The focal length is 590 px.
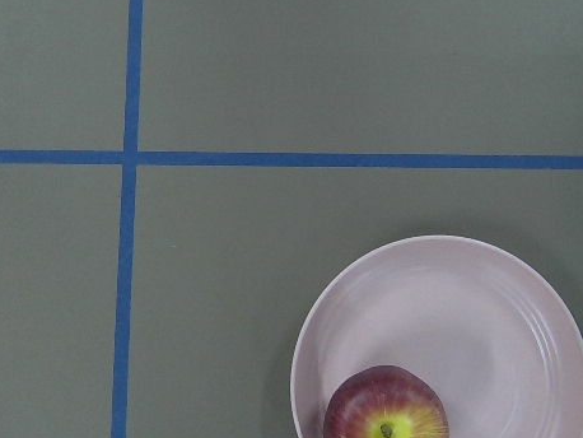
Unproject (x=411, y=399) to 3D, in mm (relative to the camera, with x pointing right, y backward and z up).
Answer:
(71, -342, -106)

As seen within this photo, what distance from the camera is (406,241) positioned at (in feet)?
1.31

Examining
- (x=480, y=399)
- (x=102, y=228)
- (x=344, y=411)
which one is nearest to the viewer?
(x=344, y=411)

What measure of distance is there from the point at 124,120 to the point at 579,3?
355 millimetres

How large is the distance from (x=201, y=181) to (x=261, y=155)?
0.05 metres

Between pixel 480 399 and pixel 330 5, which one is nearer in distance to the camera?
pixel 480 399

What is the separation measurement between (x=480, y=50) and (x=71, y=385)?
382 millimetres

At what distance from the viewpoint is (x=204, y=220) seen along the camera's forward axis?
429mm

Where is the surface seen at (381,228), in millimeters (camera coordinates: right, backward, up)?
(65, -425, -7)

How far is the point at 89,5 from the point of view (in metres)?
0.46

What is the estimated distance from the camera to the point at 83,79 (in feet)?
1.46

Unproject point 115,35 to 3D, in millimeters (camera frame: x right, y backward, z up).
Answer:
(-131, -451, 137)

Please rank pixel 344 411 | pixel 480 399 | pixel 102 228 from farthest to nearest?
pixel 102 228, pixel 480 399, pixel 344 411

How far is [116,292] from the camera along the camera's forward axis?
1.386 ft

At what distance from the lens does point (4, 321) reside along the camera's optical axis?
0.42 m

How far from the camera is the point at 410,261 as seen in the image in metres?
0.41

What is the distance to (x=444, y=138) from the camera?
1.424ft

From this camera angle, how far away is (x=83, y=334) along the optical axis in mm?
419

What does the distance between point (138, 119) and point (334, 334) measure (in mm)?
211

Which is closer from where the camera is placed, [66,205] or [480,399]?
[480,399]

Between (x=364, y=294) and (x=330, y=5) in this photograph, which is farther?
(x=330, y=5)

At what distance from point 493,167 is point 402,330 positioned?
0.14 metres

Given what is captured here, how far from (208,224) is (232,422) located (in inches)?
5.49
